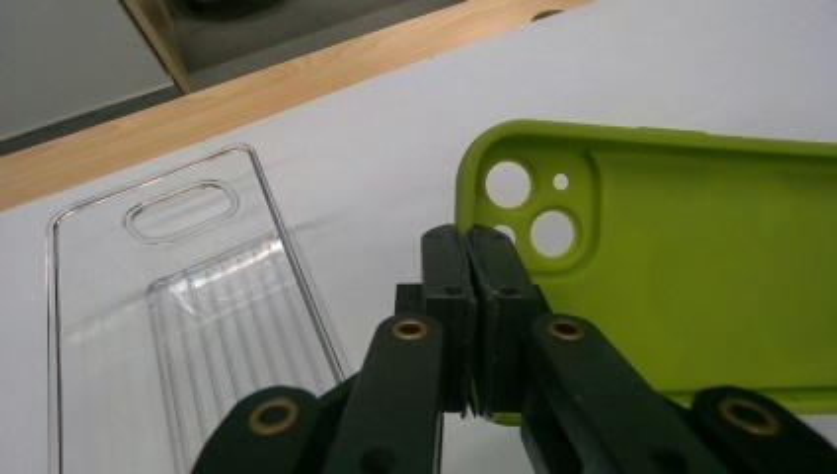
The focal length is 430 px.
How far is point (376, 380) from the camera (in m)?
0.060
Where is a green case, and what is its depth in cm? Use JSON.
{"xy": [670, 224], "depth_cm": 9.9}
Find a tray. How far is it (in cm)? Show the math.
Location: (190, 324)
Opposite edges: (49, 367), (307, 272)
Span in the image = sqrt((307 - 49)^2 + (367 - 272)^2) = 275 px
Real span: about 15.2 cm
Distance = focal length * real span / span in the image = 430 * 15.2 / 275 = 23.8 cm
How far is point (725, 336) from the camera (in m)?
0.103
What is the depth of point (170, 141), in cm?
36.9
